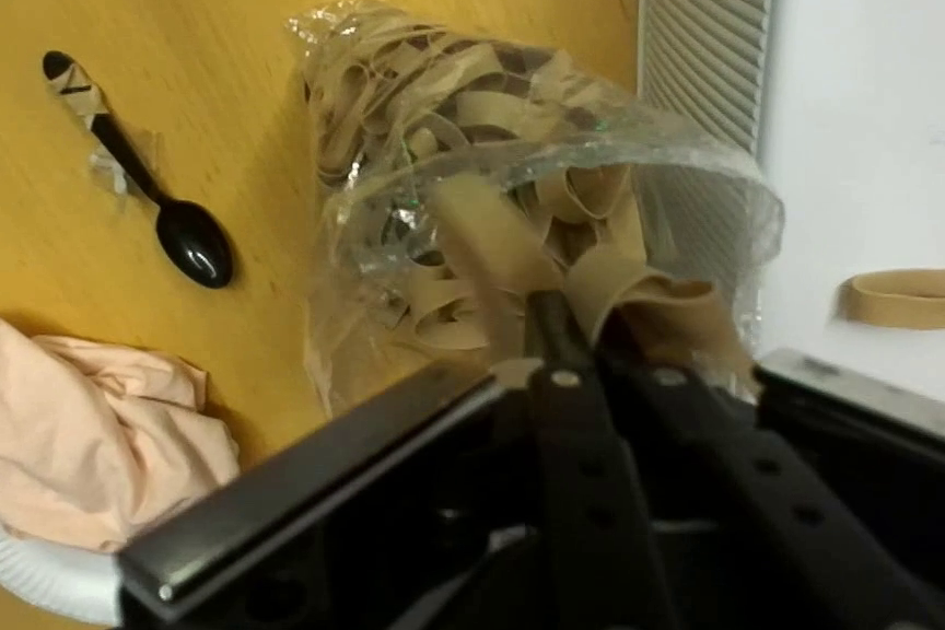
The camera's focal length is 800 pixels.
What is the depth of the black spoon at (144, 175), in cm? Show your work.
Actual span: about 15.8 cm
Endpoints: (51, 51), (227, 286)
Apparent span = sqrt((227 - 51)^2 + (286 - 51)^2) = 294 px
Depth = focal length * actual span / apparent span = 800 * 15.8 / 294 = 43.0 cm
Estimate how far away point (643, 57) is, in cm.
41.2
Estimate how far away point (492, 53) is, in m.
0.30
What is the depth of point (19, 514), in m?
0.48
